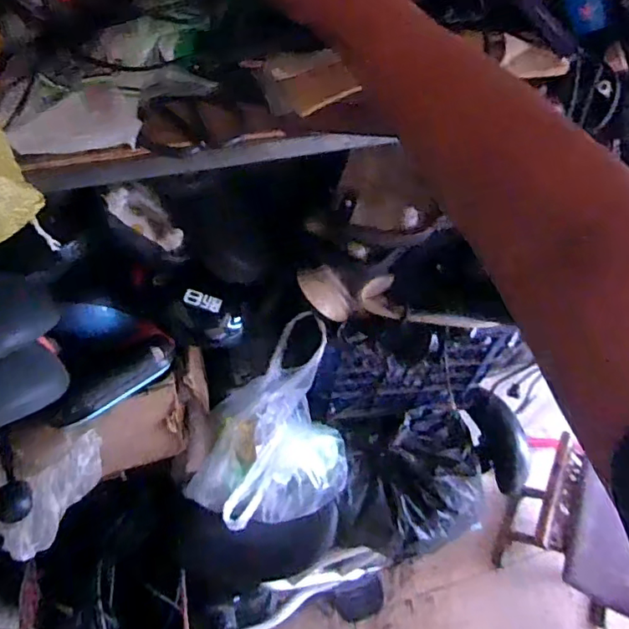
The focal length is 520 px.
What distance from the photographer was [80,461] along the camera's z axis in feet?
2.263

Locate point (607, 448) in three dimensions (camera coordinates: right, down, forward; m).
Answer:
(0.122, 0.053, 0.245)

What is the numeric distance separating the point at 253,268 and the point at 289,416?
0.224m

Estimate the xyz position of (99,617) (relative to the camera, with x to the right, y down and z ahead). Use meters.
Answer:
(-0.343, 0.461, 0.880)

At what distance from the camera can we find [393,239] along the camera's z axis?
654mm

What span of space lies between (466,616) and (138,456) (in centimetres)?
104.7

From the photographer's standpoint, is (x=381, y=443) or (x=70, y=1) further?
(x=381, y=443)

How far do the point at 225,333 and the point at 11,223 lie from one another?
16.58 inches

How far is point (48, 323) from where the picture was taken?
584 millimetres

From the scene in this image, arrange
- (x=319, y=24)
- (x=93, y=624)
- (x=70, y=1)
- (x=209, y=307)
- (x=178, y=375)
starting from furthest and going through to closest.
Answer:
(x=93, y=624) → (x=178, y=375) → (x=209, y=307) → (x=70, y=1) → (x=319, y=24)

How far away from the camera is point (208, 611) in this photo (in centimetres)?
115.0

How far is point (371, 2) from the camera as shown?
0.367m

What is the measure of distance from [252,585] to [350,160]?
92.6cm

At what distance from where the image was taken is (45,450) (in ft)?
2.181

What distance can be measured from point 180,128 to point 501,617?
1.432 meters

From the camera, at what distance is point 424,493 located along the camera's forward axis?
0.956 m

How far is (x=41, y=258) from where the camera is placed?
58.0 cm

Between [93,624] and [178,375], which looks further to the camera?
[93,624]

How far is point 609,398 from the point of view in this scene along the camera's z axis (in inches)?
9.57

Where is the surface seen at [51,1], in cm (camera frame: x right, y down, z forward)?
(-25.7, -30.4, 43.8)

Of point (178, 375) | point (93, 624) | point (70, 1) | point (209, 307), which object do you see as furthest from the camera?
point (93, 624)

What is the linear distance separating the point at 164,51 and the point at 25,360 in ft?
1.279

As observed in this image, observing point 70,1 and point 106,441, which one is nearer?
point 70,1
